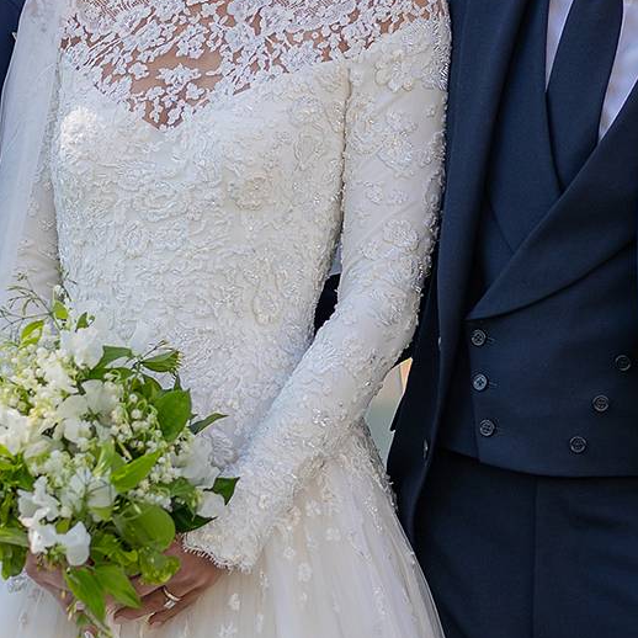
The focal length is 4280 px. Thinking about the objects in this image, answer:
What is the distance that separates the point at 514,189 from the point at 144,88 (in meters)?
0.71

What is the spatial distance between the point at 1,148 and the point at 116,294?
0.40 m

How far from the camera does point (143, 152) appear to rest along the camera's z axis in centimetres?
726

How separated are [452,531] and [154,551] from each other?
32.1 inches

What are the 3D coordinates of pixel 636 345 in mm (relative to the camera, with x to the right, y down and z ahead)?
(512, 43, 6904)

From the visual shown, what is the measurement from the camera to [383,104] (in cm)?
722

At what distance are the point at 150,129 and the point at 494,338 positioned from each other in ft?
2.37

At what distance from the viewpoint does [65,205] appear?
24.3 ft

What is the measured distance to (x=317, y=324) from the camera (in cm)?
758

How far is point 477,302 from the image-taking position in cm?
711

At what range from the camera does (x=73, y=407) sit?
21.1 feet

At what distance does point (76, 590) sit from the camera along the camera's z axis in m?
6.49

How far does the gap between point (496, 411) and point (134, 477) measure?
0.81 m

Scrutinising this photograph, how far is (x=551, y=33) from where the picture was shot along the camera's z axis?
23.9 feet

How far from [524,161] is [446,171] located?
0.23 meters

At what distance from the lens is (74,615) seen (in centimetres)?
670

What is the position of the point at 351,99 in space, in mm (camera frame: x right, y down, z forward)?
(55, -372, 7247)

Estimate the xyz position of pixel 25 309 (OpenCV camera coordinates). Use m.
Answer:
(-0.50, -0.02, 7.26)
